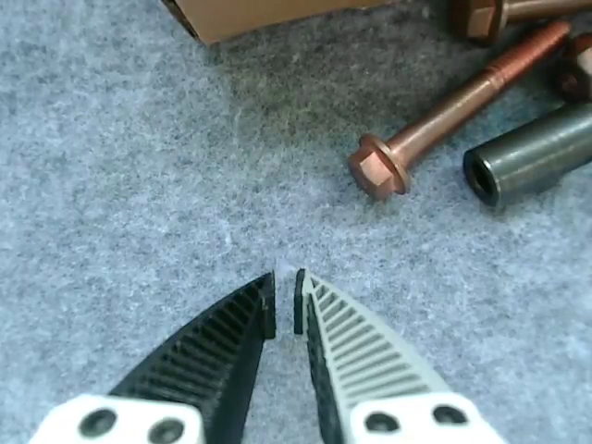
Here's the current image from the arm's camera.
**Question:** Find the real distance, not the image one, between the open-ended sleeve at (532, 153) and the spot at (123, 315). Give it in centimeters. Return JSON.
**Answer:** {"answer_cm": 12.7}

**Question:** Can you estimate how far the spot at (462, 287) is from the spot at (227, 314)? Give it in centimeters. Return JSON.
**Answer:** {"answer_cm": 7.0}

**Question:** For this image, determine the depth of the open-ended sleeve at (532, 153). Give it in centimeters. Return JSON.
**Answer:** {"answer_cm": 10.9}

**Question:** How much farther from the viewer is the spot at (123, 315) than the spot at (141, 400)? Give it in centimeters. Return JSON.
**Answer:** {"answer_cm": 5.4}

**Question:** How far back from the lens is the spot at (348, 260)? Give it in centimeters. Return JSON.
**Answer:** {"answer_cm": 12.7}

